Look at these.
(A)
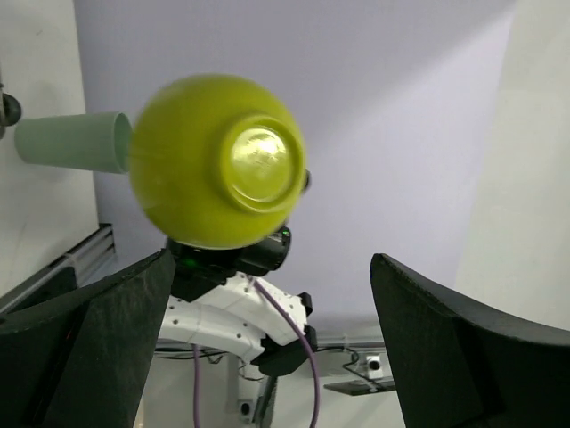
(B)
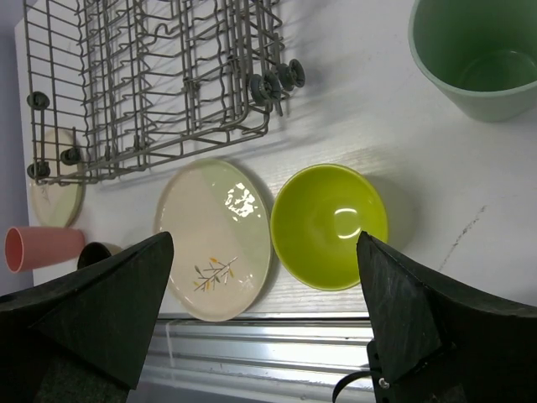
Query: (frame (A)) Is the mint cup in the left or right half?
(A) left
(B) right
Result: (A)
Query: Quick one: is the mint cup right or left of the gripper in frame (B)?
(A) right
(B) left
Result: (A)
